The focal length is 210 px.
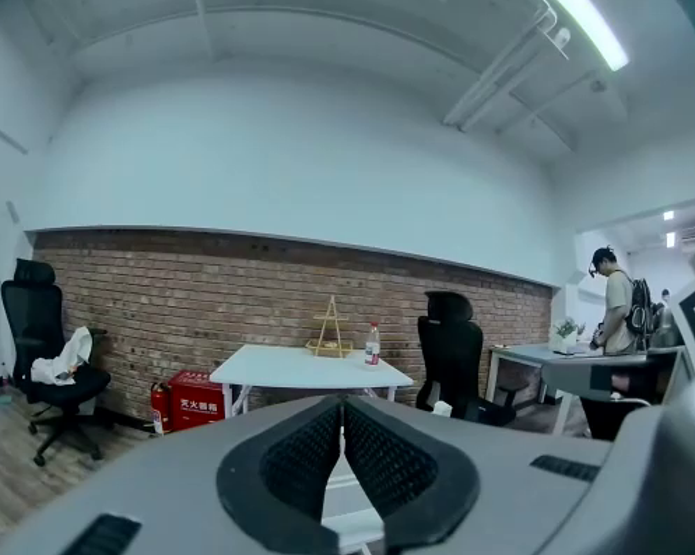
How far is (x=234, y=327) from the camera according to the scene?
118.0 cm

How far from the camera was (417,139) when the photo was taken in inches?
59.90

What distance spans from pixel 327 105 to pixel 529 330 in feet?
9.22

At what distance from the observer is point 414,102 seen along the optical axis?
156.8cm

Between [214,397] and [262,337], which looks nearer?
[214,397]

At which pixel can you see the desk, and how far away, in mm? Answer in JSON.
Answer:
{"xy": [306, 369], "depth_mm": 857}

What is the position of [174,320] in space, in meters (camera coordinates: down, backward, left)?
(0.261, -1.083, 1.090)

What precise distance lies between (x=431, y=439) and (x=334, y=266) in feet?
4.39

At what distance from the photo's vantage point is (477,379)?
910mm

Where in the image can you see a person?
(615, 304)

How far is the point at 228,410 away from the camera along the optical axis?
70.2cm

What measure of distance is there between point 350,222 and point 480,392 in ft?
6.02

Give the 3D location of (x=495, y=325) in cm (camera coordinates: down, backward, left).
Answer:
(41.7, -170.2, -136.0)

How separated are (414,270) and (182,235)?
162.4cm

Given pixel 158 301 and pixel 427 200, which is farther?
pixel 427 200

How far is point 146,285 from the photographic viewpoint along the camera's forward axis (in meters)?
1.05

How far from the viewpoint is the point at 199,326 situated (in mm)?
1124

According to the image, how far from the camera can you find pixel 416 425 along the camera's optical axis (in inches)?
2.79

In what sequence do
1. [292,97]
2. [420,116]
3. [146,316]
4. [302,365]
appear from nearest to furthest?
[302,365], [146,316], [292,97], [420,116]
